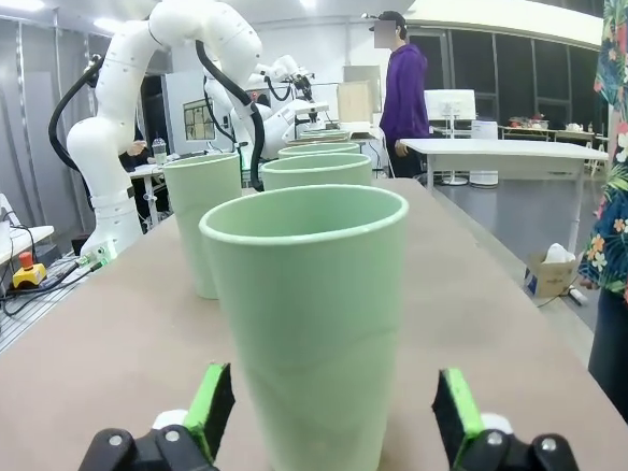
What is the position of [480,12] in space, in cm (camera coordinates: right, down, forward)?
(268.5, -365.6, 513.3)

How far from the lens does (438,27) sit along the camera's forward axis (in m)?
5.350

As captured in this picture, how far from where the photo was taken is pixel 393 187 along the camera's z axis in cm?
95.6

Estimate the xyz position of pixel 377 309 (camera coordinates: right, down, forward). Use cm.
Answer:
(2.4, 2.8, 14.3)

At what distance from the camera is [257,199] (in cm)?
19.3

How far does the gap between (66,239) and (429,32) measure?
6163 mm

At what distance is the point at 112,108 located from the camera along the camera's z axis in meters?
0.837

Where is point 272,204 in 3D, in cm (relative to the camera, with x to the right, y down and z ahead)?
(-2.2, -1.6, 20.0)

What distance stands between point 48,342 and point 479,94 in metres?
6.559

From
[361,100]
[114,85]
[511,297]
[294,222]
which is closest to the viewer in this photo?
[294,222]

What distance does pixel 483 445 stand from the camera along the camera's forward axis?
0.081m

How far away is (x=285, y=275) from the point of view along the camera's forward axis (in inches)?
5.12

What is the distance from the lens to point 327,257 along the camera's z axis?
0.416ft

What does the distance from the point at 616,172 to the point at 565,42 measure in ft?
22.463

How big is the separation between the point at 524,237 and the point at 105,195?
3214 mm

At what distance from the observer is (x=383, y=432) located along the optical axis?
7.32 inches

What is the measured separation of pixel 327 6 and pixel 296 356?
19.608 ft

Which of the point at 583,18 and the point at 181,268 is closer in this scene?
the point at 181,268

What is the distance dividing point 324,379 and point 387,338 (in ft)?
0.104

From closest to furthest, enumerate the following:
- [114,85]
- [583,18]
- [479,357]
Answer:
[479,357] → [114,85] → [583,18]

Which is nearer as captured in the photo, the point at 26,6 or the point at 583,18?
the point at 26,6

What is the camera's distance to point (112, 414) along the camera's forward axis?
25.6cm

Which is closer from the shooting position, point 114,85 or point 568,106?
point 114,85
